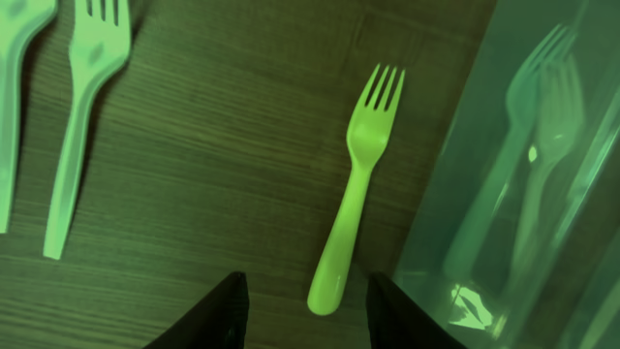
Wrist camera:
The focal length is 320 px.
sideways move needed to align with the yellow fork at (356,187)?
About 2.9 cm to the right.
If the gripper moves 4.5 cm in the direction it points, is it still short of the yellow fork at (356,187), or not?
yes
